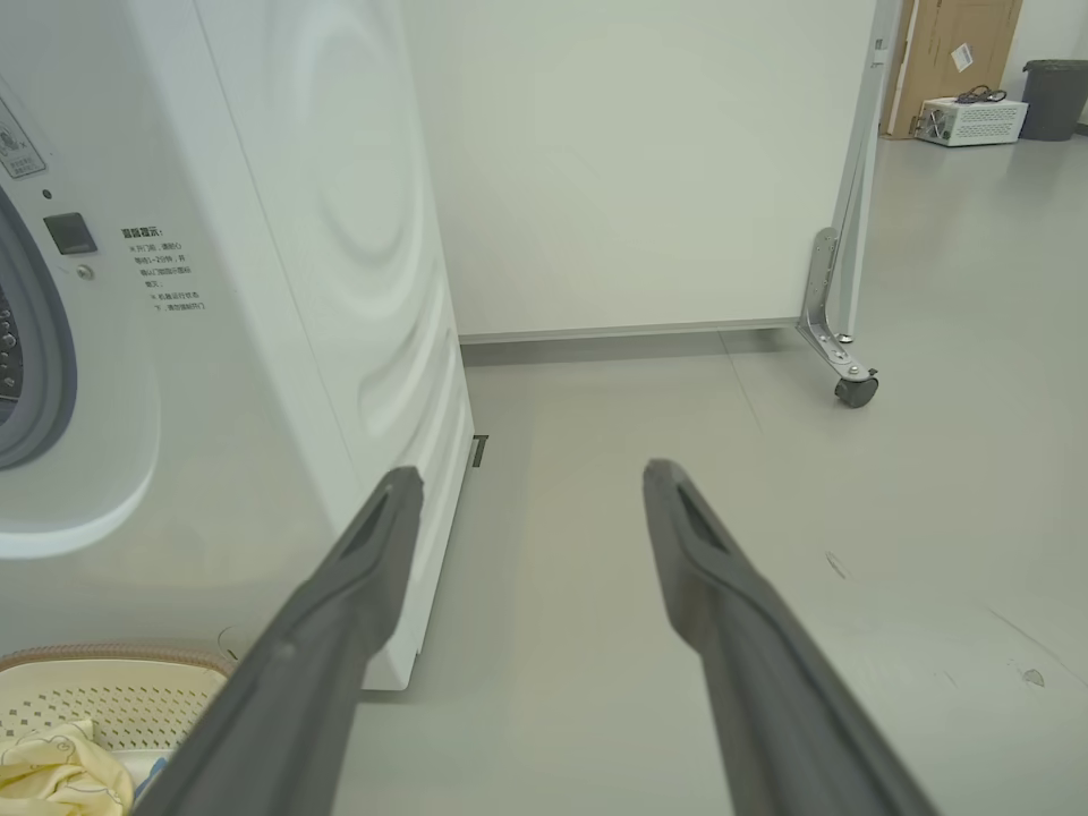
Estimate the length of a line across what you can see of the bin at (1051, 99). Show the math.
Actual span ≈ 25.5 cm
Opposite edges: (1022, 97), (1085, 102)
Span in the image = √((1085 - 1022)² + (102 - 97)²) = 63 px
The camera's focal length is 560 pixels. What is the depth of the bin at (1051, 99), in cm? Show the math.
Depth = focal length · actual span / span in the image = 560 · 25.5 / 63 = 226.7 cm
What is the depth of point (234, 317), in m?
0.30
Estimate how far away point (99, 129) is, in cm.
25.2
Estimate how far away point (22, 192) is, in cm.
28.9
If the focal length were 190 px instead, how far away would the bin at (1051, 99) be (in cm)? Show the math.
Depth = focal length · actual span / span in the image = 190 · 25.5 / 63 = 76.9 cm
